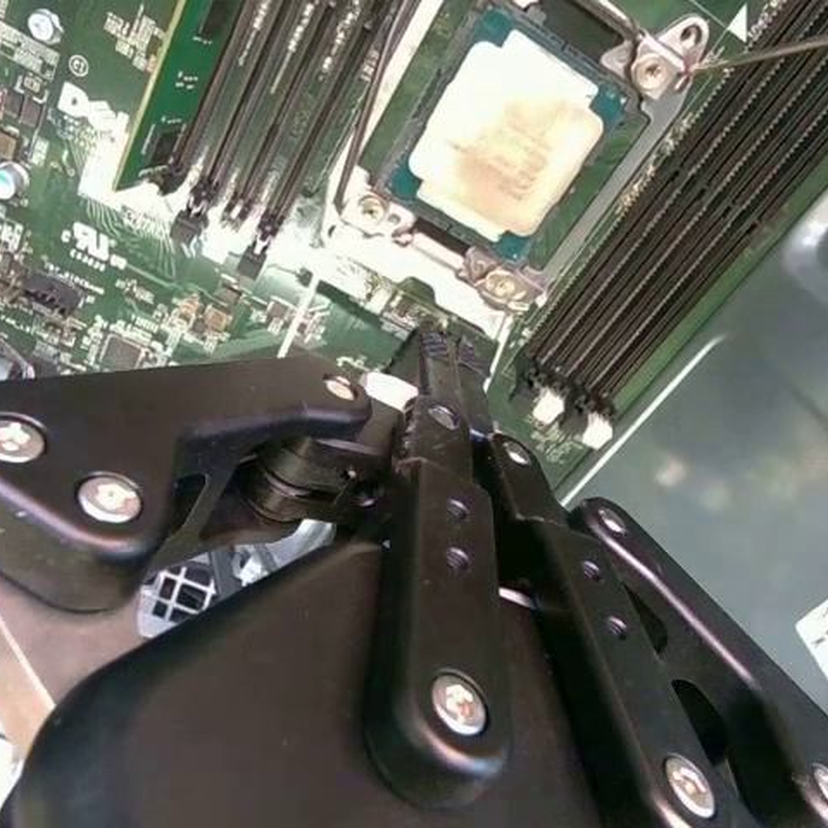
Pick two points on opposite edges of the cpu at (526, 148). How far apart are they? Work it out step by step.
Real size ≈ 4.4 cm
Edges: (439, 97), (575, 177)
Size in the image = sqrt((575 - 439)^2 + (177 - 97)^2) = 158 px
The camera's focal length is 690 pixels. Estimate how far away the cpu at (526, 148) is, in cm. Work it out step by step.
Distance = focal length * real size / size in the image = 690 * 4.4 / 158 = 19.2 cm
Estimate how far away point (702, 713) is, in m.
0.097
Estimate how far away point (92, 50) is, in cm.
18.1
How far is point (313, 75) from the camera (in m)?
0.183
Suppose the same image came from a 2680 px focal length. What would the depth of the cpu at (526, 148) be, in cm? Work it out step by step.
Distance = focal length * real size / size in the image = 2680 * 4.4 / 158 = 74.6 cm
